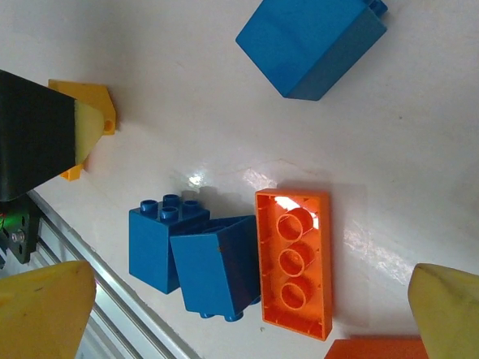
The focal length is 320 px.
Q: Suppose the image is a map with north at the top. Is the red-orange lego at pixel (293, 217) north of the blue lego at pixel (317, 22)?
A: no
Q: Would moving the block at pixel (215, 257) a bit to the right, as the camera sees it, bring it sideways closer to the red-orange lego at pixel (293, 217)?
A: yes
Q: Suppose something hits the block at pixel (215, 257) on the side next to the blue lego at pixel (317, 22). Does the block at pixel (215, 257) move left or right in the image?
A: left
